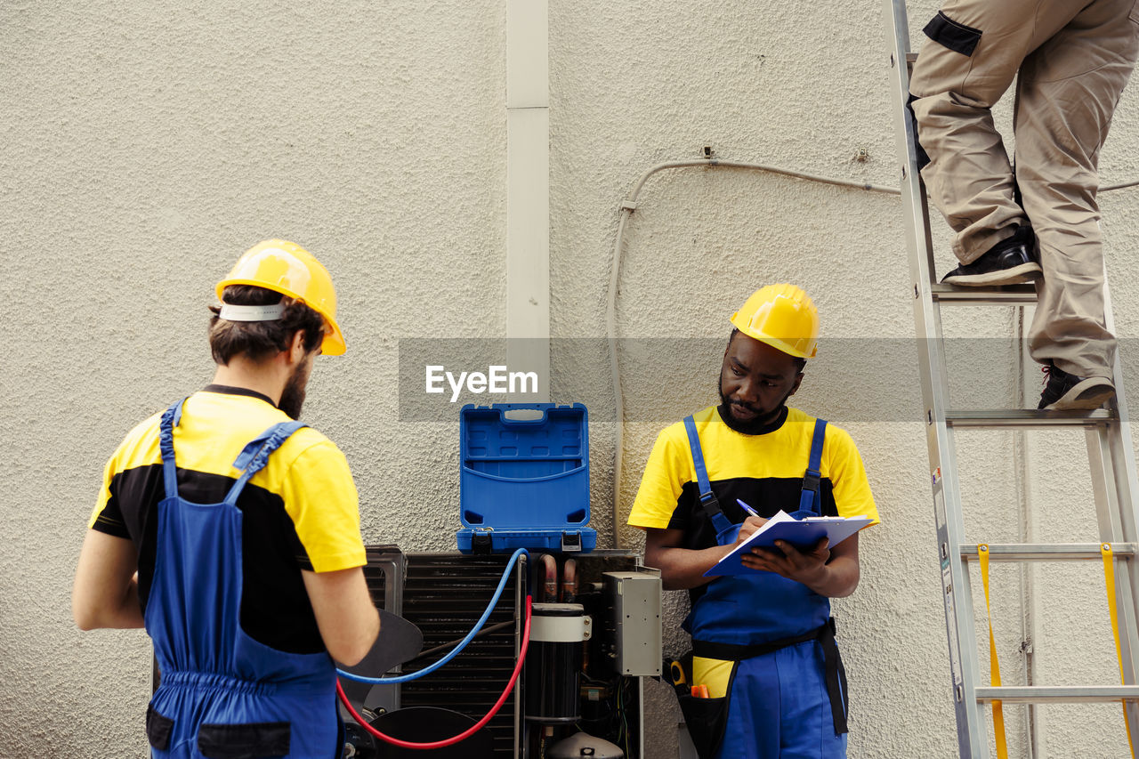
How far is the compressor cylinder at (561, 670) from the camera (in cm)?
226.2
